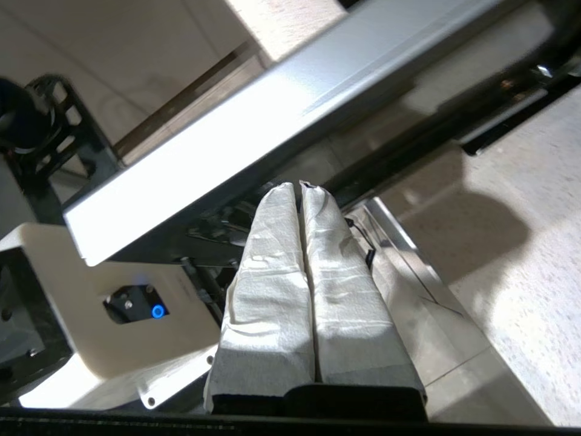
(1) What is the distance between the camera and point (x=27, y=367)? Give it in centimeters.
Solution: approx. 23.3 centimeters
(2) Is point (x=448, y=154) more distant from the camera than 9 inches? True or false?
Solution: true
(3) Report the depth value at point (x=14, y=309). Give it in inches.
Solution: approx. 9.7 inches
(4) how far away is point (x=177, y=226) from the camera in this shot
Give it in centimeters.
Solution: approx. 17.2 centimeters
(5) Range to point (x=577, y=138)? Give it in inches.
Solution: approx. 15.8 inches
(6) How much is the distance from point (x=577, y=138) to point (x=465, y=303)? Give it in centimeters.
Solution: approx. 19.3 centimeters
